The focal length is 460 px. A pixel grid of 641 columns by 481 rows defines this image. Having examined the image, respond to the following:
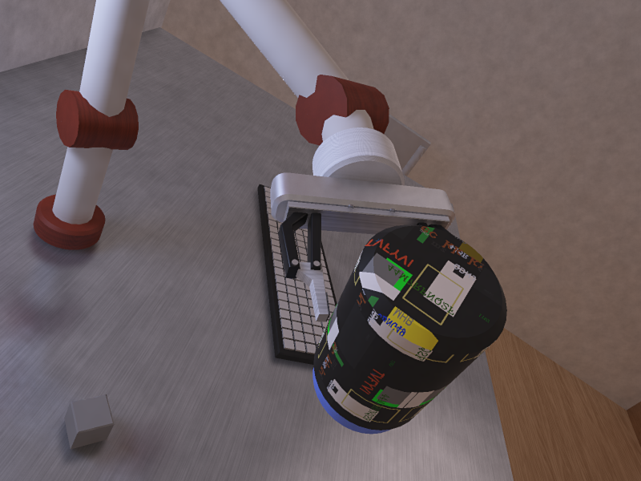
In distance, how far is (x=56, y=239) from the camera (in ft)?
1.971

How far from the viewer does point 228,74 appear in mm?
1387

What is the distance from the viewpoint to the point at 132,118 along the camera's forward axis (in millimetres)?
549

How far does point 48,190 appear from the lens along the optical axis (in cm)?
68.0

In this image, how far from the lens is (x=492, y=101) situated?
235.3 centimetres

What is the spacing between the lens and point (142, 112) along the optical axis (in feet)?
3.195

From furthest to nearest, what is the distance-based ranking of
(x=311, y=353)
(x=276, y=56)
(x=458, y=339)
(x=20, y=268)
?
1. (x=311, y=353)
2. (x=20, y=268)
3. (x=276, y=56)
4. (x=458, y=339)

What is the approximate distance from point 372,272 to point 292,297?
0.528 m

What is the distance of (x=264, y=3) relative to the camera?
417mm

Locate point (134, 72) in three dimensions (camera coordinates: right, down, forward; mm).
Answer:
(-444, -400, 1088)

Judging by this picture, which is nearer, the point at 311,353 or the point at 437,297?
the point at 437,297

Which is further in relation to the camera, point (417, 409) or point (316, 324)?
point (316, 324)

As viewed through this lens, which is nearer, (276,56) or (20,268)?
(276,56)

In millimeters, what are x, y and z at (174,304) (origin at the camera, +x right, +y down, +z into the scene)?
(-206, 90, 642)

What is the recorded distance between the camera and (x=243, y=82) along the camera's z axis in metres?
1.397

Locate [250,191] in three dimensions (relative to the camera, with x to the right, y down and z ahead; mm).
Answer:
(-147, -102, 959)

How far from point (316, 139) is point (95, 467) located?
386mm

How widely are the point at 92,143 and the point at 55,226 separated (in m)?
0.137

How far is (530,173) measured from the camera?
2.455m

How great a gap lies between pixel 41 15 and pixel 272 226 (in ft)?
1.913

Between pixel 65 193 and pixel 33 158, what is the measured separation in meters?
0.192

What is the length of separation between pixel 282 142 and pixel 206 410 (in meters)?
0.819

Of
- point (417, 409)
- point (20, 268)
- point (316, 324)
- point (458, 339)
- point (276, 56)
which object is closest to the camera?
point (458, 339)
